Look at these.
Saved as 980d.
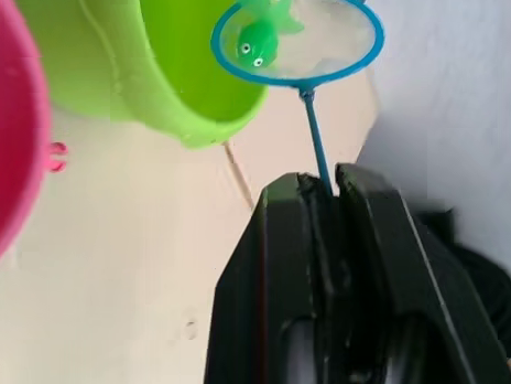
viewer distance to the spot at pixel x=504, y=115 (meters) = 0.641
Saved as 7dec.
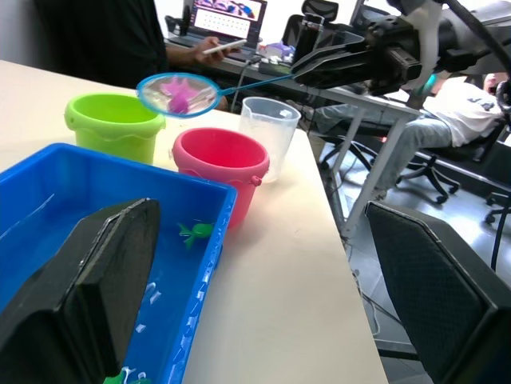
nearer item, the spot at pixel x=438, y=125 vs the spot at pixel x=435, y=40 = spot at pixel x=435, y=40
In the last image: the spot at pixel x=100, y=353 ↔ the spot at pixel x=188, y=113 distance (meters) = 0.318
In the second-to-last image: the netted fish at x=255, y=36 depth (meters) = 0.187
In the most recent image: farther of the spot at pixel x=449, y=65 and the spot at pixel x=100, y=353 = spot at pixel x=449, y=65
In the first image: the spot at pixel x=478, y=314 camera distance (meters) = 0.059
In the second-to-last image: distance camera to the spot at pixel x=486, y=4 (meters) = 0.537
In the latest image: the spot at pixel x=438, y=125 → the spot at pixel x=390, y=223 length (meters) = 1.928
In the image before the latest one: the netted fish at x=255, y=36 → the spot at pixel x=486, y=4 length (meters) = 0.498
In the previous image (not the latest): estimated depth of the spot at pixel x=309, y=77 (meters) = 0.174
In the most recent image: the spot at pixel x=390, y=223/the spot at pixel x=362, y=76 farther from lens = spot at pixel x=362, y=76
